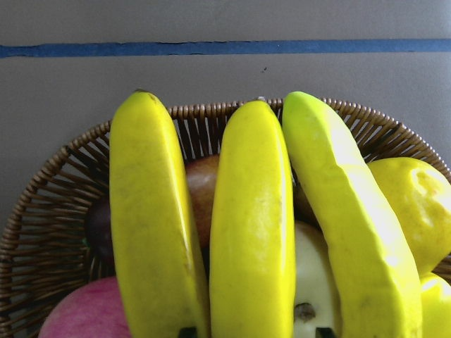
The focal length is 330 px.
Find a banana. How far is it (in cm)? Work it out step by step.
Pixel: (160, 271)
Edge pixels: (111, 226), (191, 210)
Span in the image = √((191 − 111)² + (226 − 210)²) = 82 px
Real span ≈ 3.9 cm
Depth = focal length × real span / span in the image = 330 × 3.9 / 82 = 15.7 cm
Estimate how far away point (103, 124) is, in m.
0.200
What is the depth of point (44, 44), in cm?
24.2
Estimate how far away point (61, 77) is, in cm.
24.3
